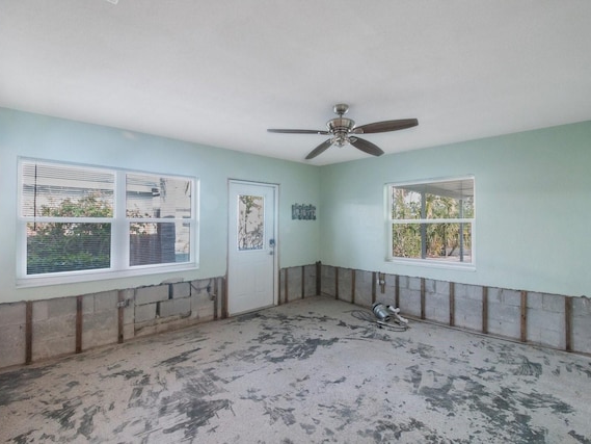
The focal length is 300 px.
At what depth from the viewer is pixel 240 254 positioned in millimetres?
4941

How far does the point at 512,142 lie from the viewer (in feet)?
12.4

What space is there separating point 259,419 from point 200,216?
2894mm

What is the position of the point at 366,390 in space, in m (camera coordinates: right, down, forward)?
(0.62, 1.47, 2.65)

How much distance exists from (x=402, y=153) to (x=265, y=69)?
3.20 meters

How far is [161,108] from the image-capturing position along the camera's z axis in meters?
3.08

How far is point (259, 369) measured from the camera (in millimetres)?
3018

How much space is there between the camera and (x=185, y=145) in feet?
14.1

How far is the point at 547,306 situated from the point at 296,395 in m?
3.16

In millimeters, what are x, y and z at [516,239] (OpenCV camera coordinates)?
(2789, 221, 3781)

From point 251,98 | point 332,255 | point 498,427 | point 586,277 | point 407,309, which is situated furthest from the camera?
point 332,255

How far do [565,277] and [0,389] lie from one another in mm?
5758

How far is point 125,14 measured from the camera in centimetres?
169

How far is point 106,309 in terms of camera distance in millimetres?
3601

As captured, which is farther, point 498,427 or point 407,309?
point 407,309

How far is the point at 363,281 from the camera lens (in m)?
5.31

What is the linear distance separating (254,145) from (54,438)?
3666 millimetres

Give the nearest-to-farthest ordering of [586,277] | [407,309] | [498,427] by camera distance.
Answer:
[498,427] → [586,277] → [407,309]

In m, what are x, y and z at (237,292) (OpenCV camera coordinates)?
(-0.93, 1.13, 4.88)

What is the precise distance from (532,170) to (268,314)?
13.5 feet

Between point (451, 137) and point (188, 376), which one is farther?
point (451, 137)

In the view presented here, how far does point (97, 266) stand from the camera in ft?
11.9
